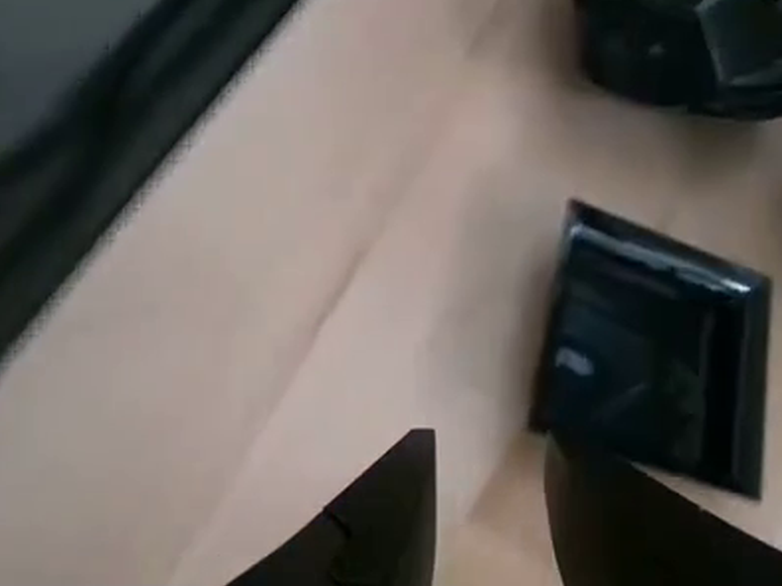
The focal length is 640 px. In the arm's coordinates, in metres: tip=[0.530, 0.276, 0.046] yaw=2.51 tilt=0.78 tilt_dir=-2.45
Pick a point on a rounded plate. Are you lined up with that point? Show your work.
Rounded plate: pixel (703, 34)
Going straight down, the gripper lands at: (441, 493)
Offset right in the picture: about 0.076 m
Offset up in the picture: about 0.135 m
Picture right, in the arm's axes = (cos(yaw), sin(yaw)) = (cos(2.51), sin(2.51)) = (-0.807, 0.590)
Picture up, in the arm's axes = (-sin(yaw), cos(yaw)) = (-0.590, -0.807)
Move = offset right * picture right + offset up * picture up = 0.076 * (-0.807, 0.590) + 0.135 * (-0.590, -0.807) = (-0.141, -0.064) m
Goal = tip + move = (0.530, 0.276) + (-0.141, -0.064) = (0.389, 0.212) m
Length of the move = sqrt((-0.141)^2 + (-0.064)^2) = 0.155 m
Lined up (within 0.02 m)? 0.155 >= 0.02, so no
